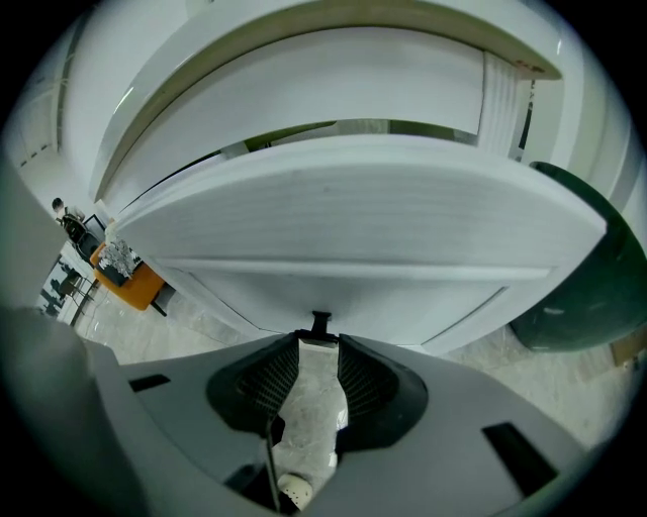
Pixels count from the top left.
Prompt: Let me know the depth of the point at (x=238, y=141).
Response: 13.3 centimetres

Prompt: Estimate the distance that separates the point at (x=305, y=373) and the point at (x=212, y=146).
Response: 68.0 centimetres

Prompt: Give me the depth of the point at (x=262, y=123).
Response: 11.8 centimetres

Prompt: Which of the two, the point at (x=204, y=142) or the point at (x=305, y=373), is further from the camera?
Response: the point at (x=305, y=373)

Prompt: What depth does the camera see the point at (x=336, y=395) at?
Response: 43.8 centimetres

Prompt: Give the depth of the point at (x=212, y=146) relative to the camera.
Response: 13.5 centimetres

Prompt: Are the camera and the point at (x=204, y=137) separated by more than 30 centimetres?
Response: no

